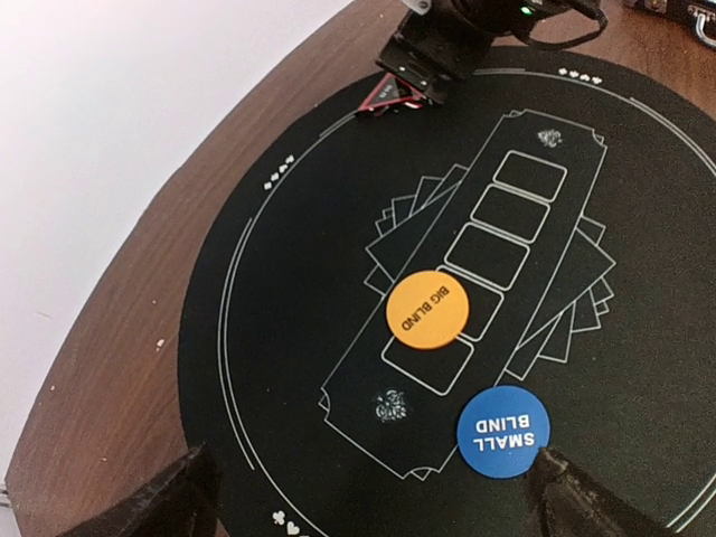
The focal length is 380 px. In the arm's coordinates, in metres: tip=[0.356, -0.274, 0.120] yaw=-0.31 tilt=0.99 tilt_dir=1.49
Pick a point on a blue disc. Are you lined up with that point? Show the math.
Blue disc: pixel (503, 425)
Where the gripper would land if lowered straight down: (438, 474)
Offset right in the image ≈ 0.036 m
Offset up in the image ≈ 0.022 m
Image right, in the arm's axes = (cos(yaw), sin(yaw)) = (cos(-0.31), sin(-0.31)) = (0.952, -0.305)
Image up, in the arm's axes = (-sin(yaw), cos(yaw)) = (0.305, 0.952)
Move = offset right × image right + offset up × image up = 0.036 × (0.952, -0.305) + 0.022 × (0.305, 0.952) = (0.041, 0.010) m
New position = tip + move = (0.356, -0.274) + (0.041, 0.010) = (0.397, -0.264) m
Length of the move = √(0.041² + 0.010²) = 0.042 m
Lined up (within 0.02 m)? 0.042 ≥ 0.02, so no
